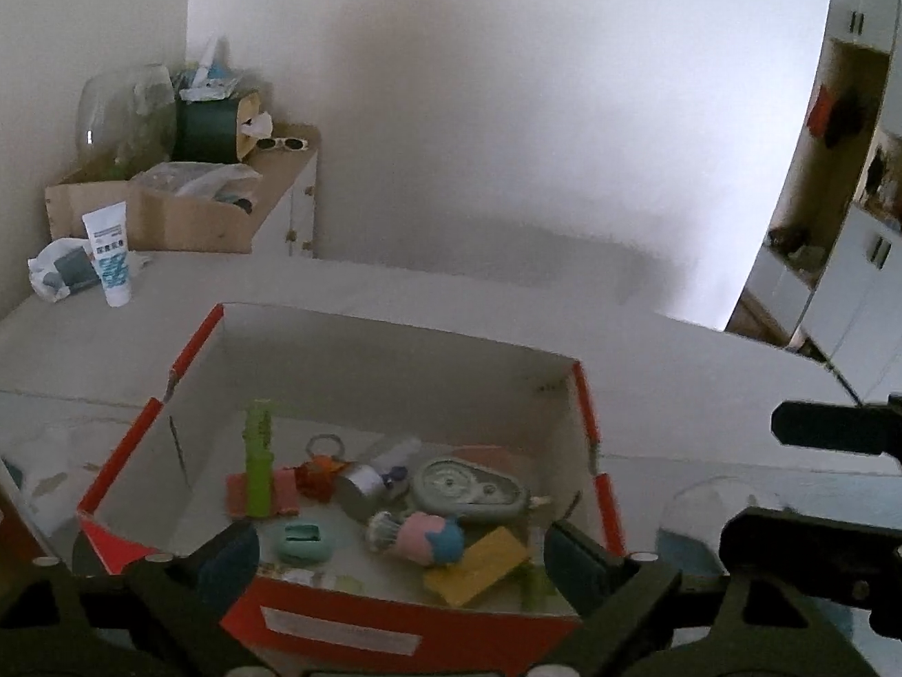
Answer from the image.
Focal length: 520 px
Across, is the little toy at (425, 537) bigger than 0.5 inches?
Answer: yes
closer to camera: the little toy at (425, 537) or the cluttered sideboard at (834, 276)?
Answer: the little toy
